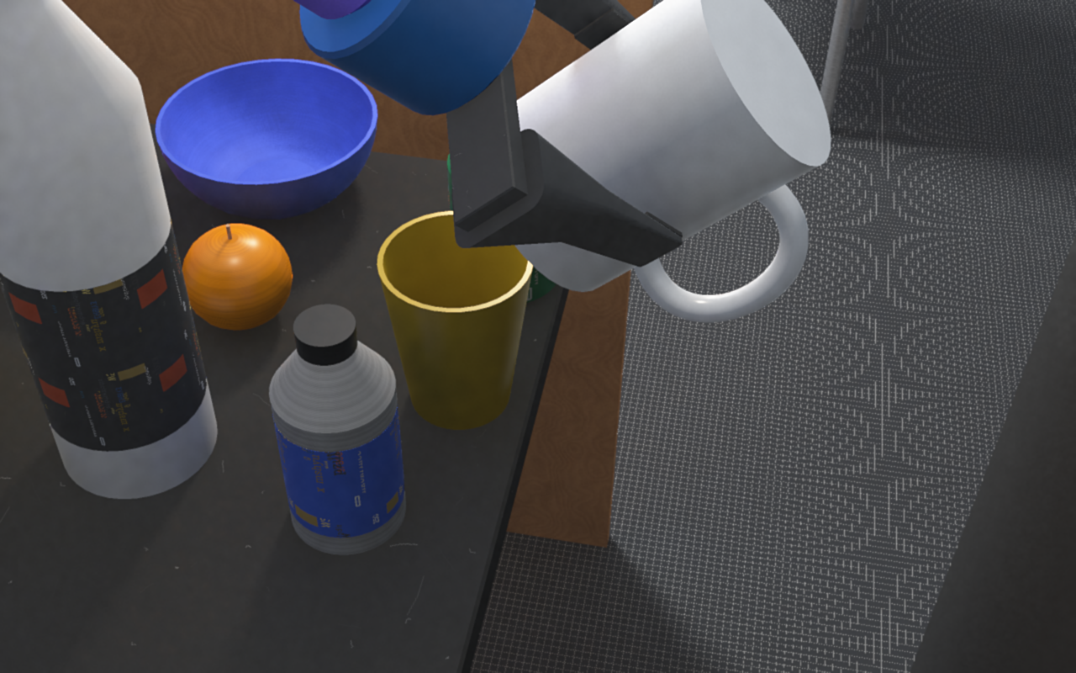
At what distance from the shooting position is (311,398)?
25.40 inches

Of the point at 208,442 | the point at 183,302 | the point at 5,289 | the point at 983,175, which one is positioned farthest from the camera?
the point at 983,175

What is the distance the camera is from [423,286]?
779 millimetres

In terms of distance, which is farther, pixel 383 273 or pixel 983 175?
pixel 983 175

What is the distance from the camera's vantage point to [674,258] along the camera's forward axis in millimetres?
2102

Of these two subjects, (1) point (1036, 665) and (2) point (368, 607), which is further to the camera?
(1) point (1036, 665)

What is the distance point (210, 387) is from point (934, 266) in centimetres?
154.2

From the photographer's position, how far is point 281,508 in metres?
0.74

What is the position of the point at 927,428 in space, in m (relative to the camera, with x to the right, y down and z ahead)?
(0.542, 0.128, 1.845)

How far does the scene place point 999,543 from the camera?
1022mm

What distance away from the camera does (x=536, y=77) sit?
122.9 centimetres

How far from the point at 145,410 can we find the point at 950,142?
1928 mm

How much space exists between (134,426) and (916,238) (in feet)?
5.50

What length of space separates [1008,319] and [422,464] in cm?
147.6

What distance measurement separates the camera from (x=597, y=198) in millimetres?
383

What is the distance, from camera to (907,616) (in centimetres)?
161.9

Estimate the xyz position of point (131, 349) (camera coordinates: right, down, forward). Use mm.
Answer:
(-206, 7, 670)
